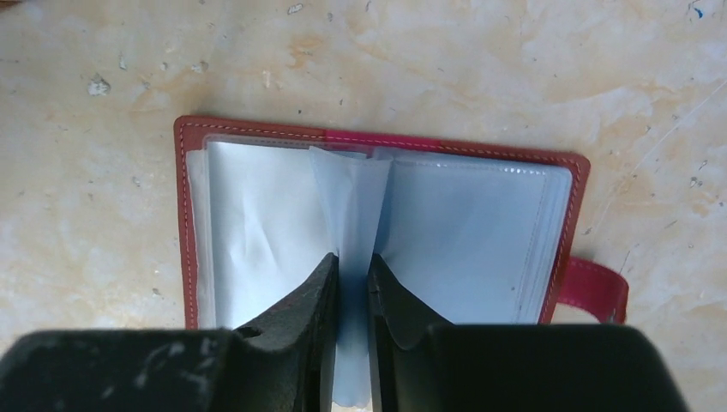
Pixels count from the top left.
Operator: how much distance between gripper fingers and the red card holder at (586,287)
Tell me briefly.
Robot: 9.6 centimeters in a straight line.
